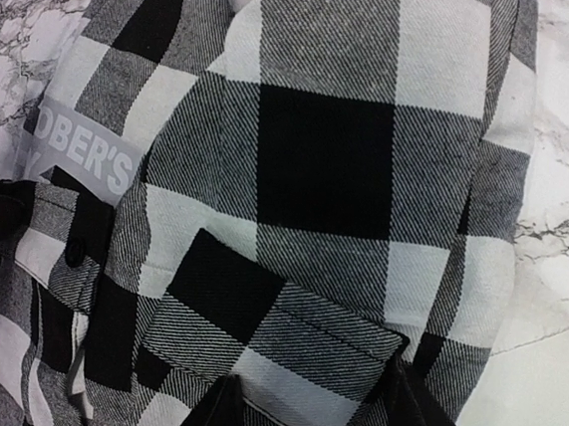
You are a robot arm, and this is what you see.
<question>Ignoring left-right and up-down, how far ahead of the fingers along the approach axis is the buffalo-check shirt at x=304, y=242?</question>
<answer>24 mm or so.</answer>
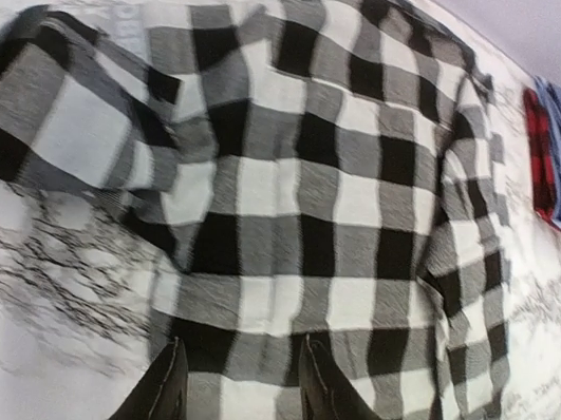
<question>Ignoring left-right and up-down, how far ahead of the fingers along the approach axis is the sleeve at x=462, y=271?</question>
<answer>134 mm or so.</answer>
